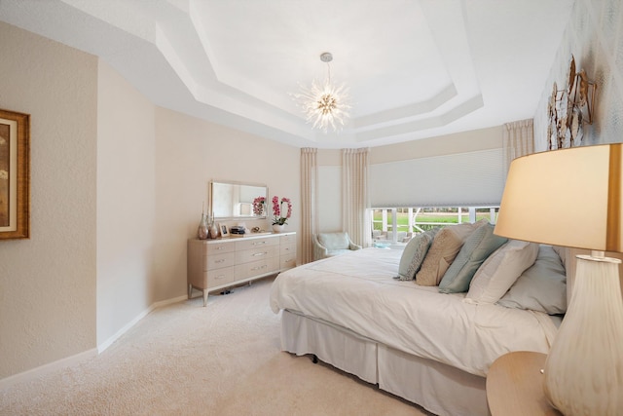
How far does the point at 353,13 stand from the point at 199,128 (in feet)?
8.36

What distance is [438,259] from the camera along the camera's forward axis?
6.15 feet

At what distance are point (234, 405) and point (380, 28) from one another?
3.27 meters

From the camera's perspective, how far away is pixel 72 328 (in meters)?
2.09

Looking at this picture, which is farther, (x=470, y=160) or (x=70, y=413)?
(x=470, y=160)

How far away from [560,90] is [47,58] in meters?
4.13

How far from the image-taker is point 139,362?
2.12 metres

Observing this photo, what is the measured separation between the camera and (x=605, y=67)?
1209mm

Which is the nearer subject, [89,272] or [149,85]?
[89,272]

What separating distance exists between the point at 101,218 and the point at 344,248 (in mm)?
3739

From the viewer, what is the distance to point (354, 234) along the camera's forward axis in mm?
5230

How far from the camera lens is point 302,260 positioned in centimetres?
523

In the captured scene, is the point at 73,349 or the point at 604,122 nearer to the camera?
the point at 604,122

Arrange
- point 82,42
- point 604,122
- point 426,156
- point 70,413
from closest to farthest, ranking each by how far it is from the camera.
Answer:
point 604,122
point 70,413
point 82,42
point 426,156

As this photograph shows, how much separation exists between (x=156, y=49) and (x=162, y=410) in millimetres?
2740

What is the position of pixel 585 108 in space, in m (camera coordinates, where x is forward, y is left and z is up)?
(1.44, -1.55, 0.56)

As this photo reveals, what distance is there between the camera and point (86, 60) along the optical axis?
85.7 inches

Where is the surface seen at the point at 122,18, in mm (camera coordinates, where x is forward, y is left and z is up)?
(1961, 1460, 1456)

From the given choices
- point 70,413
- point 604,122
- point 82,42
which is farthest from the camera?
point 82,42

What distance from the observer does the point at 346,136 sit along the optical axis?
16.4ft

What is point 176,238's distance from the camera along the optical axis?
11.4 feet

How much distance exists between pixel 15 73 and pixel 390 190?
4951mm

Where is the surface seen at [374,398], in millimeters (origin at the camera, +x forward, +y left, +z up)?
(1718, -424, -1289)
